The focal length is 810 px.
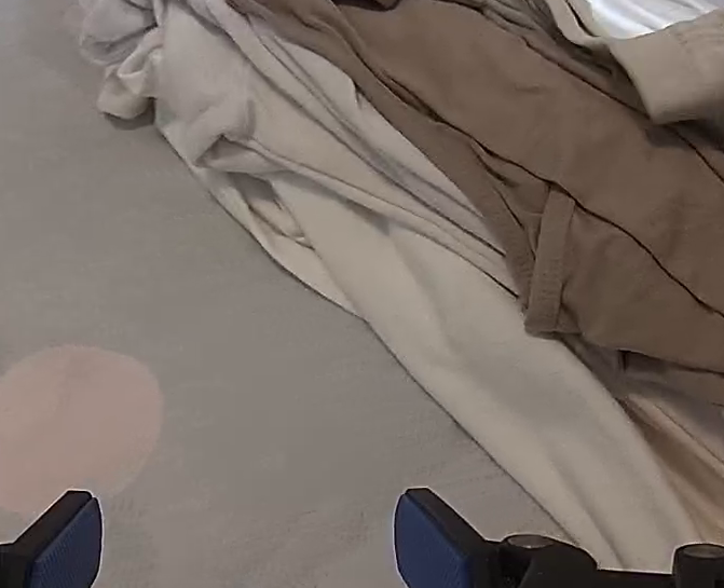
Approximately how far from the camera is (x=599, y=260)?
216 millimetres

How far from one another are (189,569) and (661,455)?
0.14 m

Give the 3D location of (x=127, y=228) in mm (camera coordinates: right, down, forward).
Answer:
(-87, -25, 294)

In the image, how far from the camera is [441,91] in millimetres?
250

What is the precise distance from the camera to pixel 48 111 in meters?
0.34

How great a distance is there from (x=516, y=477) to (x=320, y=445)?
0.06 metres

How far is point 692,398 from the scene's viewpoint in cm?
21.1

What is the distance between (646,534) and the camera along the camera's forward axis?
20.6 cm

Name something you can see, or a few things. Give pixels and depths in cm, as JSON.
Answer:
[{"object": "taupe garment", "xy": [626, 179], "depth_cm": 22.0}]

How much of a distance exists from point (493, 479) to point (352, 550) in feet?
0.16

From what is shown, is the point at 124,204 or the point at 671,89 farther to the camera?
the point at 124,204

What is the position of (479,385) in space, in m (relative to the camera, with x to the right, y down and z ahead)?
(0.035, 0.027, 0.242)

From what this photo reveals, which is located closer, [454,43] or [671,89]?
[671,89]

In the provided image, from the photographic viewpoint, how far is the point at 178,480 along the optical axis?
0.23 metres

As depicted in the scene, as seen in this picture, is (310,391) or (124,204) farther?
(124,204)

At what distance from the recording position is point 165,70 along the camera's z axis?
0.28m

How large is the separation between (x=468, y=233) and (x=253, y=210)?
0.09 meters

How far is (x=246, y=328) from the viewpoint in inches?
10.46
